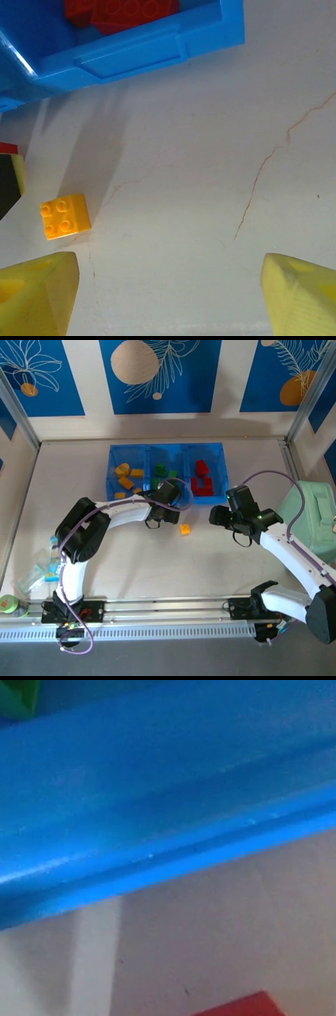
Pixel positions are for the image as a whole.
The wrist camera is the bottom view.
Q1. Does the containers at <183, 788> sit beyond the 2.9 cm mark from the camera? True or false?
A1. true

